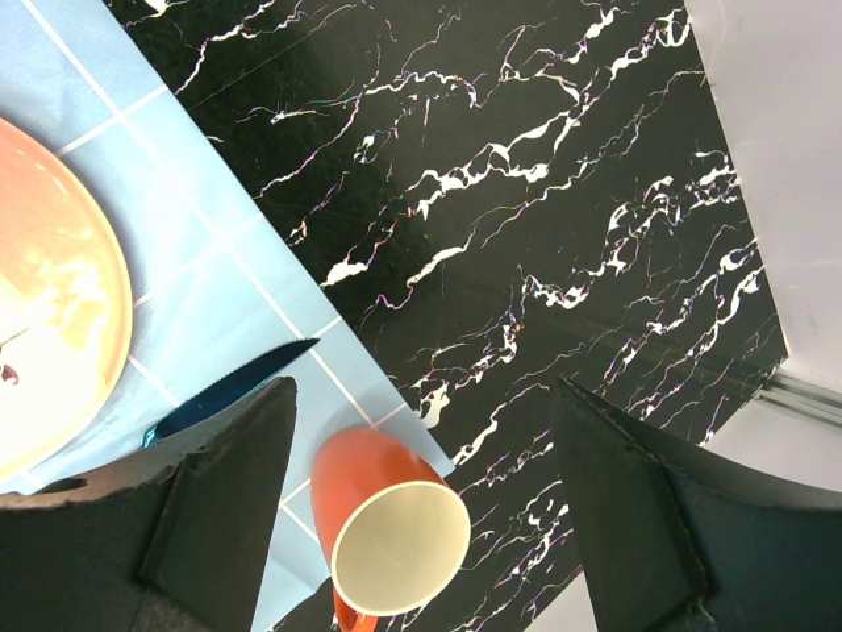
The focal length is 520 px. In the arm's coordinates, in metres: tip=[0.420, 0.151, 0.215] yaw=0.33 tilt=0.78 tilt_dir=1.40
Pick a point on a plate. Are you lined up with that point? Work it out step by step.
Plate: pixel (66, 289)
Going straight down, the gripper lands at: (290, 294)
Gap right in the picture ≈ -0.118 m
Gap up in the picture ≈ 0.013 m
Picture right, in the arm's axes = (cos(yaw), sin(yaw)) = (cos(0.33), sin(0.33)) = (0.946, 0.324)
Picture up, in the arm's axes = (-sin(yaw), cos(yaw)) = (-0.324, 0.946)
Move = gap right × picture right + gap up × picture up = -0.118 × (0.946, 0.324) + 0.013 × (-0.324, 0.946) = (-0.116, -0.026) m
Target = tip + move = (0.420, 0.151) + (-0.116, -0.026) = (0.304, 0.125) m
Length of the move = √((-0.116)² + (-0.026)²) = 0.119 m
Lined up (within 0.02 m)? 0.119 ≥ 0.02, so no
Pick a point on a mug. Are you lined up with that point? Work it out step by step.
Mug: pixel (392, 527)
Going straight down, the gripper lands at: (290, 294)
Gap right in the picture ≈ 0.046 m
Gap up in the picture ≈ -0.148 m
Picture right, in the arm's axes = (cos(yaw), sin(yaw)) = (cos(0.33), sin(0.33)) = (0.946, 0.324)
Picture up, in the arm's axes = (-sin(yaw), cos(yaw)) = (-0.324, 0.946)
Move = gap right × picture right + gap up × picture up = 0.046 × (0.946, 0.324) + (-0.148) × (-0.324, 0.946) = (0.091, -0.125) m
Target = tip + move = (0.420, 0.151) + (0.091, -0.125) = (0.511, 0.026) m
Length of the move = √(0.091² + (-0.125)²) = 0.155 m
Lined up (within 0.02 m)? 0.155 ≥ 0.02, so no
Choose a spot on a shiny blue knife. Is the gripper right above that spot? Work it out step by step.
Shiny blue knife: pixel (255, 371)
Going straight down, the gripper lands at: (290, 294)
Gap right in the picture ≈ -0.024 m
Gap up in the picture ≈ -0.048 m
Picture right, in the arm's axes = (cos(yaw), sin(yaw)) = (cos(0.33), sin(0.33)) = (0.946, 0.324)
Picture up, in the arm's axes = (-sin(yaw), cos(yaw)) = (-0.324, 0.946)
Move = gap right × picture right + gap up × picture up = -0.024 × (0.946, 0.324) + (-0.048) × (-0.324, 0.946) = (-0.007, -0.053) m
Target = tip + move = (0.420, 0.151) + (-0.007, -0.053) = (0.413, 0.098) m
Length of the move = √((-0.007)² + (-0.053)²) = 0.053 m
Lined up (within 0.02 m)? 0.053 ≥ 0.02, so no
